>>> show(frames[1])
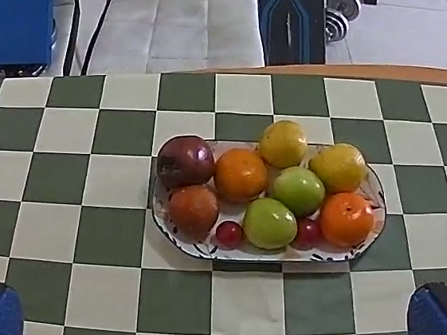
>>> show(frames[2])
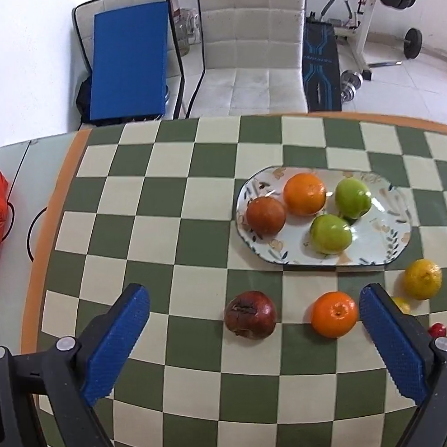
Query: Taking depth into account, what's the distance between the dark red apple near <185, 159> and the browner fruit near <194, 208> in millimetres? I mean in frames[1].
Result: Somewhere around 55 mm.
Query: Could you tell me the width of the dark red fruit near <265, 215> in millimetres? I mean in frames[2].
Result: 55 mm or so.
